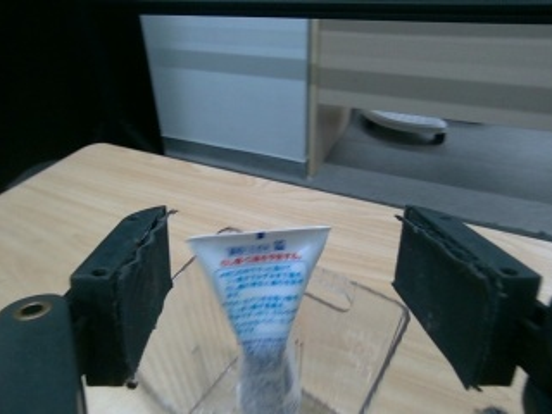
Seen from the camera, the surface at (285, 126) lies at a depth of 148 centimetres.
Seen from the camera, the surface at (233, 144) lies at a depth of 161 centimetres.
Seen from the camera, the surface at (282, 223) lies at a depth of 40 centimetres.
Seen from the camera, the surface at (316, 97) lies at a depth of 136 centimetres.
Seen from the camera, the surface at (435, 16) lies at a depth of 81 centimetres.
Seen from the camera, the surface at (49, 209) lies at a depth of 43 centimetres.
